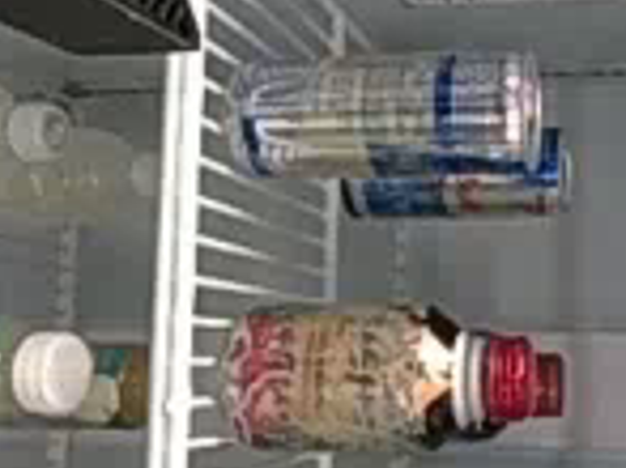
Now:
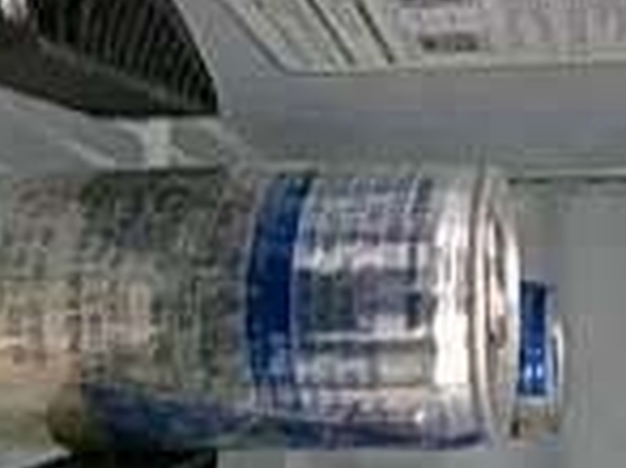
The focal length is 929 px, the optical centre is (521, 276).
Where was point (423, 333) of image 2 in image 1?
[501, 119]
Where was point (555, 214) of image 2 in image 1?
[572, 94]
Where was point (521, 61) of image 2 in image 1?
out of view
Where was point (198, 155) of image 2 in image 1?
[354, 48]
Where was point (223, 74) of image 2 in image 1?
[370, 7]
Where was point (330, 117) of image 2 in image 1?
[428, 32]
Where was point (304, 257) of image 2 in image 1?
[454, 89]
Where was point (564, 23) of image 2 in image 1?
out of view
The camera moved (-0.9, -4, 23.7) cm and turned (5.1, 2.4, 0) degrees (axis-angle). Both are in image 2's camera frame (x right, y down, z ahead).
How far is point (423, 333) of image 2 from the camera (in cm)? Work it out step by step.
Match in image 1: (501, 119)
Lens distortion: small
Without the rotation = (501, 119) rotated by (-5.1, -2.4, 0) degrees = (462, 203)
Parallax in y = 203 - 333 = -130 px
Pixels from centre = 203 - 276 = -73 px
Depth = (focal length · move down - pixels from centre · move ahead) / parallax = (929 · (-4) - (-73) · 23.7) / (-130) = (-3716 - (-1730.1)) / (-130) = -1985.9 / (-130) = 15.3 cm
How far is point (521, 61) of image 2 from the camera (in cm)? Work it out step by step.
Match in image 1: out of view, so can't triangulate
Estimated depth ≈ 31.8 cm
